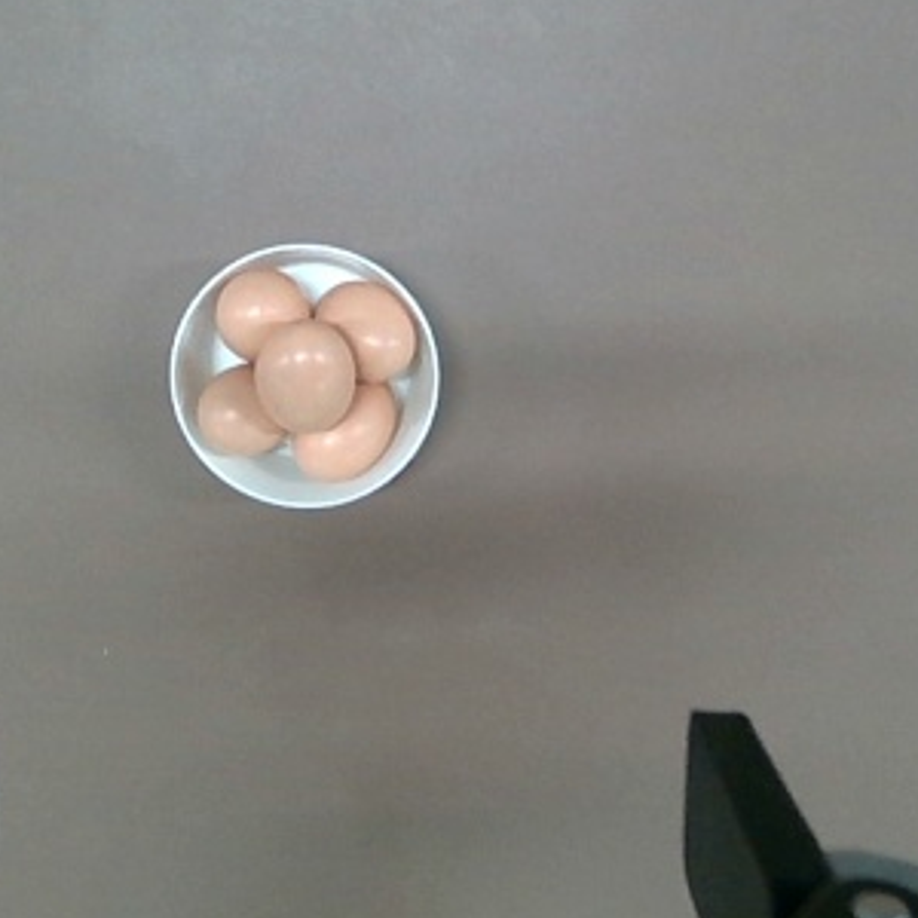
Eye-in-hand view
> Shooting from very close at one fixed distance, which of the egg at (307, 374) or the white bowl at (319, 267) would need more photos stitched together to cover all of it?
The white bowl
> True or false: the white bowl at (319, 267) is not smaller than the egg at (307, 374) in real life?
True
